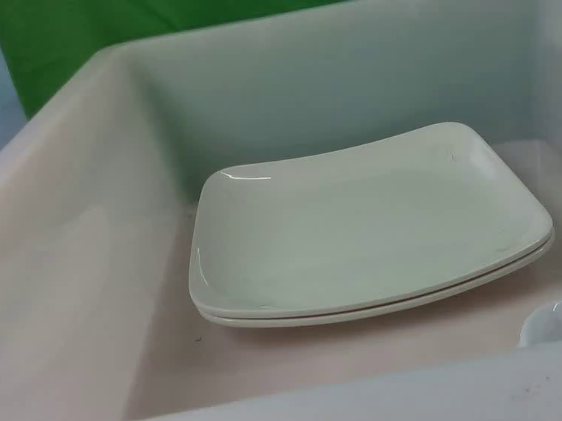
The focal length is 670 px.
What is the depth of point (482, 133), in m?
0.60
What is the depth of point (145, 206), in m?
0.50
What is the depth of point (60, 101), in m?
0.44
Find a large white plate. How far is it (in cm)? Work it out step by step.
Pixel: (352, 229)
Edge pixels: (191, 260), (527, 189)
Span in the image = √((527 - 191)² + (260 - 189)²) = 343 px
Real span ≈ 22.6 cm
Depth = focal length × real span / span in the image = 670 × 22.6 / 343 = 44.1 cm
